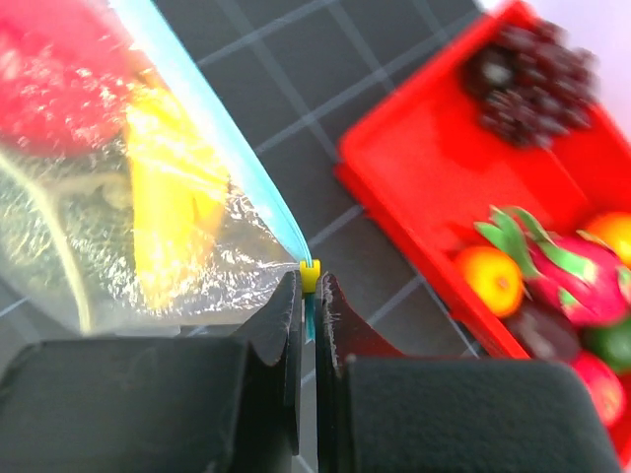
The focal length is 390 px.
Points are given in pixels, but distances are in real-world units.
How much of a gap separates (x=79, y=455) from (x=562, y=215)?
1.889 ft

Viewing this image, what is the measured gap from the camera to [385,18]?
1.500ft

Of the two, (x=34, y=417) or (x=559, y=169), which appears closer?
(x=34, y=417)

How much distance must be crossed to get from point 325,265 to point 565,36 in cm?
41.3

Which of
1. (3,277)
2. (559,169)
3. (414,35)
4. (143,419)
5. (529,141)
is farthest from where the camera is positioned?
(559,169)

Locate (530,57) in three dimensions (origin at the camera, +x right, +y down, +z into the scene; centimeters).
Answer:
(22.4, -18.7, 39.9)

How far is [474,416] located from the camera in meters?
0.031

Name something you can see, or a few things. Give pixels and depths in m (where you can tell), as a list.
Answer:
- banana (173, 197)
- yellow slider (310, 275): 0.131 m

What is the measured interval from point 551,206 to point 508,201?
0.069m

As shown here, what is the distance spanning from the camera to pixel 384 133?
0.434m

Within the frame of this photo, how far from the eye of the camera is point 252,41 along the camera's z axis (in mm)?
406

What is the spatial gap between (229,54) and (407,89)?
0.611ft

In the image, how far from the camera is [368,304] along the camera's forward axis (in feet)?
1.346

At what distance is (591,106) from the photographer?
40.7cm

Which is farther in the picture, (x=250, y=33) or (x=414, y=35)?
(x=414, y=35)

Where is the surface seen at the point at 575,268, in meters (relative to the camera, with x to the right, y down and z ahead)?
(0.258, 0.033, 0.382)

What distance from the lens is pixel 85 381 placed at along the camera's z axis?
1.26 inches

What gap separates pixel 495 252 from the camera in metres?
0.403
